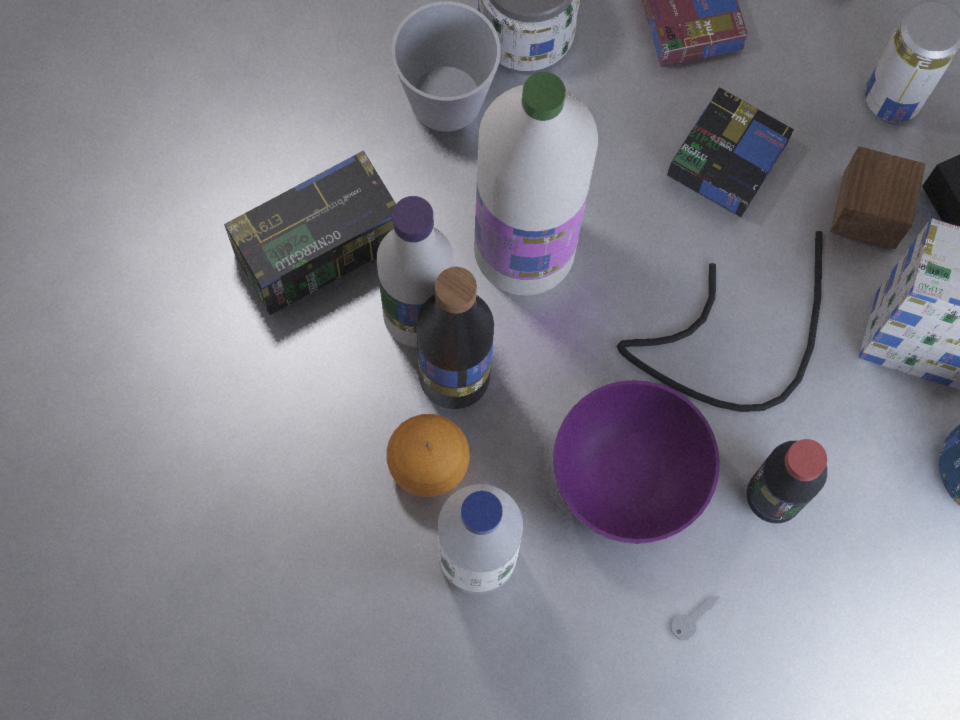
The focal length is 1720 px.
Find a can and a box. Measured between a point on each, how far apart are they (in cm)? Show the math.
Can: pixel (913, 61), depth: about 141.7 cm
Box: pixel (313, 232), depth: about 141.1 cm
Difference in the image plane: about 51.4 cm
Depth difference = 141.7 - 141.1 = 0.6 cm
Distance = sqrt(difference in the image plane^2 + depth difference^2) = sqrt(51.4^2 + 0.6^2) = 51.4 cm
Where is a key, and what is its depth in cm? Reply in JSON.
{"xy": [691, 620], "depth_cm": 139.6}
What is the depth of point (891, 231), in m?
1.46
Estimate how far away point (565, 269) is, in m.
1.46
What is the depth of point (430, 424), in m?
1.38
